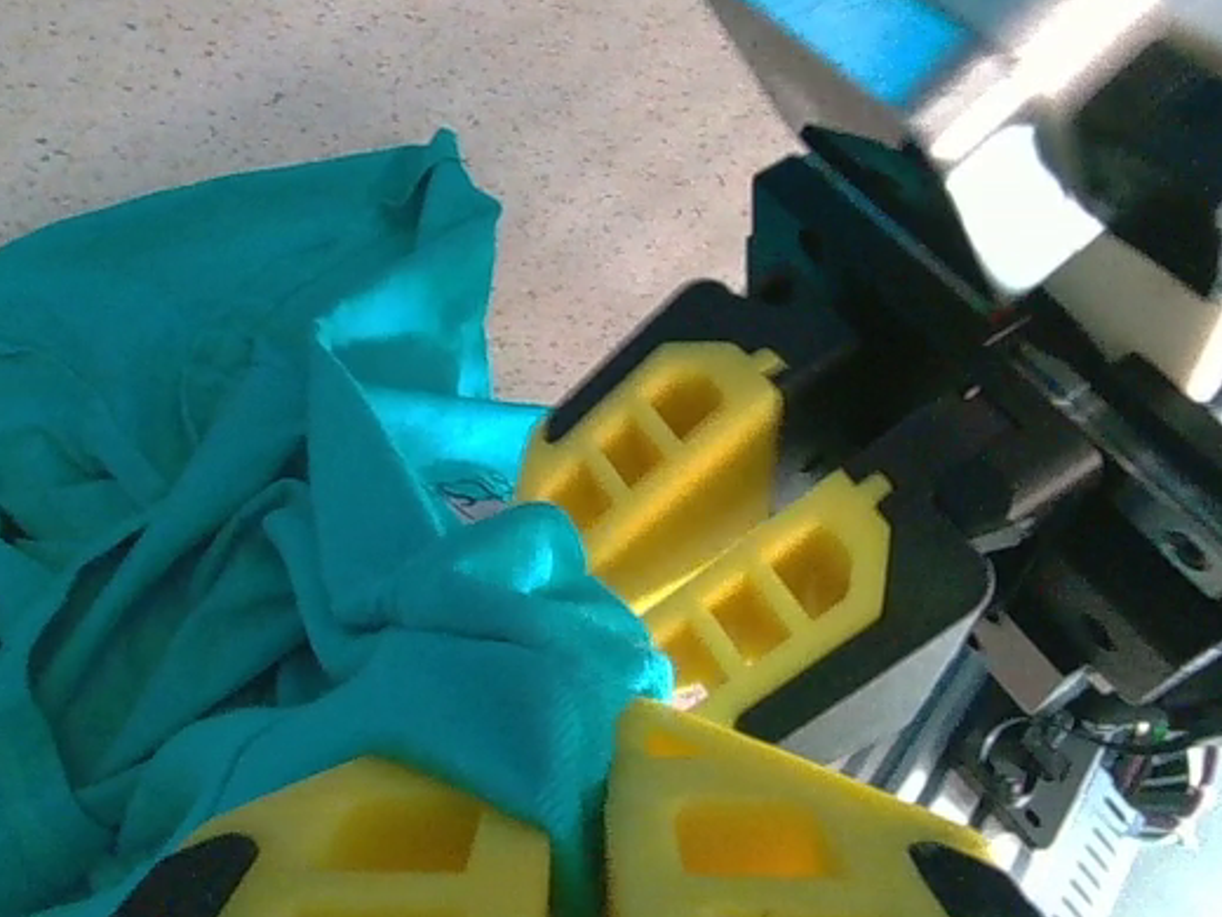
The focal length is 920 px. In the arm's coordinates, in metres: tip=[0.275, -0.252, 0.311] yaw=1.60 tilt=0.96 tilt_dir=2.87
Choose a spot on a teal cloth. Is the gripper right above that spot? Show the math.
Teal cloth: pixel (196, 431)
Where the gripper would land: (276, 794)
Gap right in the image: about -0.050 m
Gap up in the image: about 0.128 m
Image right, in the arm's axes = (cos(yaw), sin(yaw)) = (cos(1.60), sin(1.60)) = (-0.029, 1.000)
Image up, in the arm's axes = (-sin(yaw), cos(yaw)) = (-1.000, -0.029)
Move = gap right * image right + gap up * image up = -0.050 * (-0.029, 1.000) + 0.128 * (-1.000, -0.029) = (-0.127, -0.054) m
Target = tip + move = (0.275, -0.252) + (-0.127, -0.054) = (0.148, -0.306) m
Distance to move = sqrt((-0.127)^2 + (-0.054)^2) = 0.138 m
Lined up (within 0.02 m)? 0.138 >= 0.02, so no
